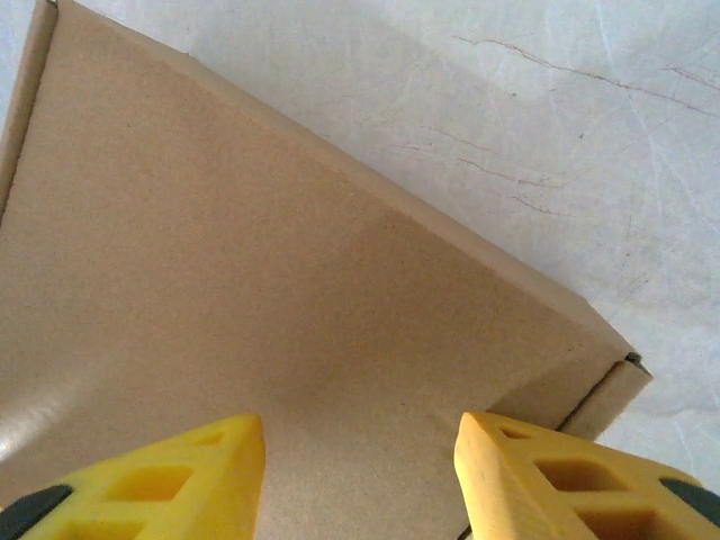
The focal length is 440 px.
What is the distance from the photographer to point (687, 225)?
0.116m

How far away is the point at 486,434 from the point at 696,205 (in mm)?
88

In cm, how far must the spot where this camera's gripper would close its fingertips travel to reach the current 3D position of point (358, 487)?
2.6

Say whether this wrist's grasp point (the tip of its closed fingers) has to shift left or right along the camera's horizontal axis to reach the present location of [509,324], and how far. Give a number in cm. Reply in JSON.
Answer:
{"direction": "right", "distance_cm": 3.1}

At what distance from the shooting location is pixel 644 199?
0.385ft

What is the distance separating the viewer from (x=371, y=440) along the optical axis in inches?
4.20

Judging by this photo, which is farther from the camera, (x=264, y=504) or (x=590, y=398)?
(x=264, y=504)

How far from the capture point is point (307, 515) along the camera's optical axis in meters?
0.116

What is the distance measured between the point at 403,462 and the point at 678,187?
100 mm

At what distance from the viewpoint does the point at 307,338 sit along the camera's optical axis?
0.106m

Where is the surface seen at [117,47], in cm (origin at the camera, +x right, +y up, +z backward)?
(-5.4, 5.1, -10.0)

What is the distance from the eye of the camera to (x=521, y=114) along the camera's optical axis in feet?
0.400

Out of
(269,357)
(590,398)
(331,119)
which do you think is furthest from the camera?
(331,119)

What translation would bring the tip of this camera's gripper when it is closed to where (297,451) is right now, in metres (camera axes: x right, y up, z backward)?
(-0.016, -0.011, -0.020)

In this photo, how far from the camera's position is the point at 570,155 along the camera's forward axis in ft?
0.395

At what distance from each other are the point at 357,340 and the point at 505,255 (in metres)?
0.048

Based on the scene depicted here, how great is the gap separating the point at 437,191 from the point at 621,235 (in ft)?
0.171

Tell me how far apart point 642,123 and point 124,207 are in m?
0.135

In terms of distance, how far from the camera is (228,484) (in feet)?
0.228

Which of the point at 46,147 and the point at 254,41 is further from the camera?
the point at 254,41

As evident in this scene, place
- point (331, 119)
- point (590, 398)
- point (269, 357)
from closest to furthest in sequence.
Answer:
point (590, 398) → point (269, 357) → point (331, 119)

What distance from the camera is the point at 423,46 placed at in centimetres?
12.6

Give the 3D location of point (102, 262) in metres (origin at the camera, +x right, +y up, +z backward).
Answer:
(-0.067, 0.002, -0.117)

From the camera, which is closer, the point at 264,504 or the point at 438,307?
the point at 438,307

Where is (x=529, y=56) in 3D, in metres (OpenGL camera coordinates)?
(0.047, 0.058, -0.119)

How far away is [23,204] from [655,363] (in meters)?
0.179

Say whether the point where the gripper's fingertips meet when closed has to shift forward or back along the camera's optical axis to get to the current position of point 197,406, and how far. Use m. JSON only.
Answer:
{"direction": "forward", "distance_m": 0.026}
